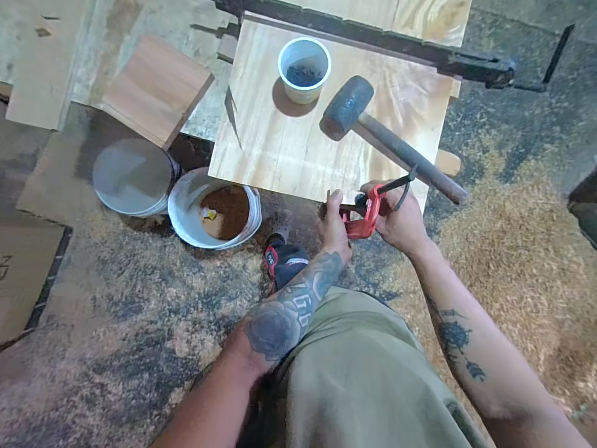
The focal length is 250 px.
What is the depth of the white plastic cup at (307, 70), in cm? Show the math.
Edge pixels: (304, 36), (304, 104)
True span ≈ 13.1 cm
Span in pixels = 104 - 36 = 68 px
Depth = focal length · true span / span in pixels = 250 · 13.1 / 68 = 48.2 cm
